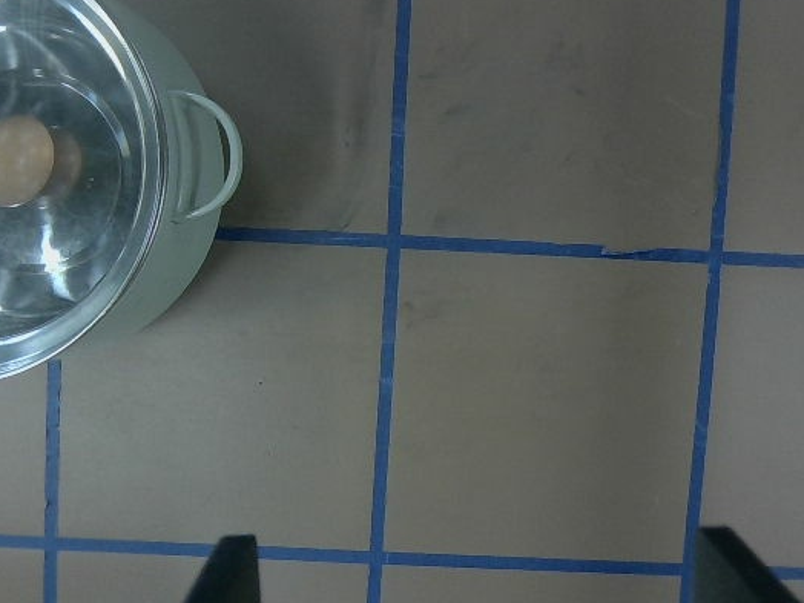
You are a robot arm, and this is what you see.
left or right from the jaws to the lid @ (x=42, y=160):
Left.
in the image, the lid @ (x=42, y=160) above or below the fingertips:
Above.
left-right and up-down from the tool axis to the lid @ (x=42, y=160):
Left: 0.247 meters; up: 0.109 meters.
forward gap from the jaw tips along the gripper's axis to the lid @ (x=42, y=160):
0.295 meters.
